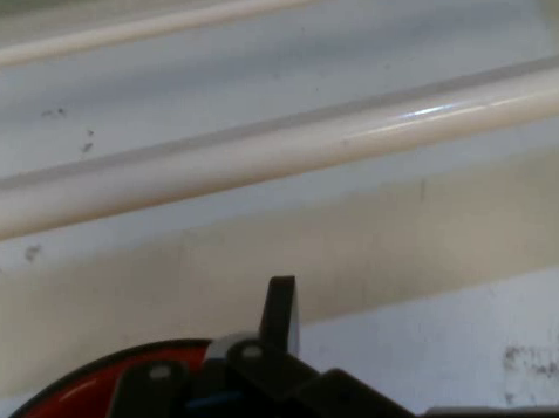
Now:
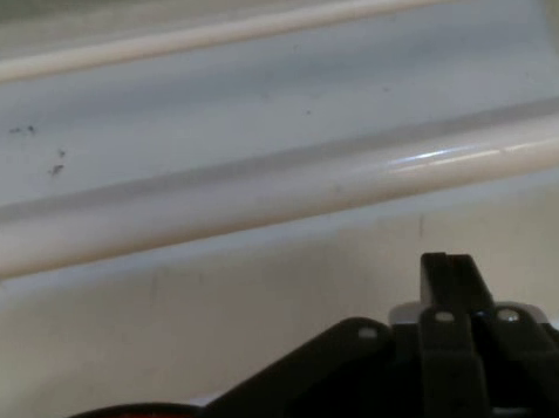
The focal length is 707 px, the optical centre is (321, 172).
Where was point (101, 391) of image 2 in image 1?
[136, 343]
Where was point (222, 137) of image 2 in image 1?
[236, 115]
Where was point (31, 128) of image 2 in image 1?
[61, 110]
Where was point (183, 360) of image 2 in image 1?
[209, 314]
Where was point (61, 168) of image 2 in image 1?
[91, 145]
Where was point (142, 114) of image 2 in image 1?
[162, 96]
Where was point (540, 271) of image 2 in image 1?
[532, 226]
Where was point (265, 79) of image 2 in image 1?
[275, 60]
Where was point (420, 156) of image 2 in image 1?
[415, 113]
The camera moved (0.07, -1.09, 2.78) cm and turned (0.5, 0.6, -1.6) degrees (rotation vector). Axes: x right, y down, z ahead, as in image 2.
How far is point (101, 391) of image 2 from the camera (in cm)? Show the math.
Same point in image 1: (136, 343)
Lens distortion: small
Corrected for the turn = (136, 343) rotated by (-0.5, -0.6, 1.6) degrees = (123, 345)
Shift in y = 345 - 391 = -46 px
Pixels from centre = 345 - 172 = 173 px
Depth = (focal length · move down - pixels from centre · move ahead) / shift = (707 · (-1.09) - 173 · 2.78) / (-46) = (-770.63 - 480.94) / (-46) = -1251.57 / (-46) = 27.2 cm
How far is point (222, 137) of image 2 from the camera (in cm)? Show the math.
Same point in image 1: (236, 115)
Lens distortion: small
Corrected for the turn = (236, 115) rotated by (-0.5, -0.6, 1.6) degrees = (230, 119)
Shift in y = 119 - 137 = -18 px
Pixels from centre = 119 - 172 = -53 px
Depth = (focal length · move down - pixels from centre · move ahead) / shift = (707 · (-1.09) - (-53) · 2.78) / (-18) = (-770.63 - (-147.34)) / (-18) = -623.29 / (-18) = 34.6 cm
